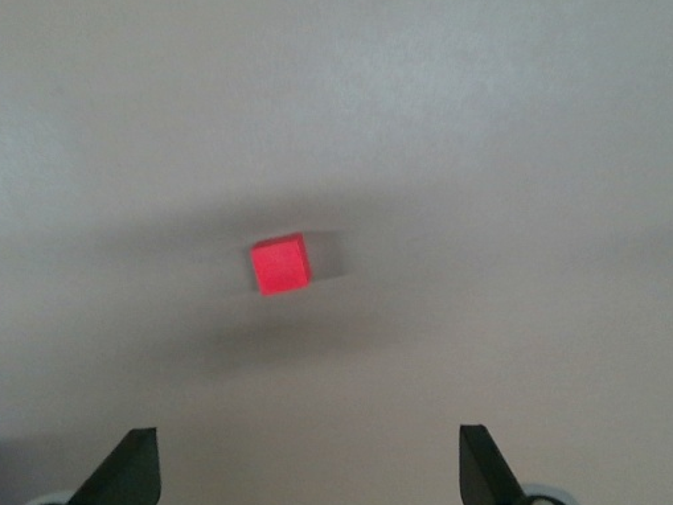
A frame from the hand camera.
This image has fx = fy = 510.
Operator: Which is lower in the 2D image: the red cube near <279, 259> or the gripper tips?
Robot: The gripper tips.
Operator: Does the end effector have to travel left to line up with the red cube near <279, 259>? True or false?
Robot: True.
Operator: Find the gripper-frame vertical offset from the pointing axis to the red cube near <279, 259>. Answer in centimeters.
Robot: up: 2.8
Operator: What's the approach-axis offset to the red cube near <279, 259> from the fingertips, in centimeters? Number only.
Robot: 21.2
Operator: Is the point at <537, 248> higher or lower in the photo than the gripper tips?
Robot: Higher.
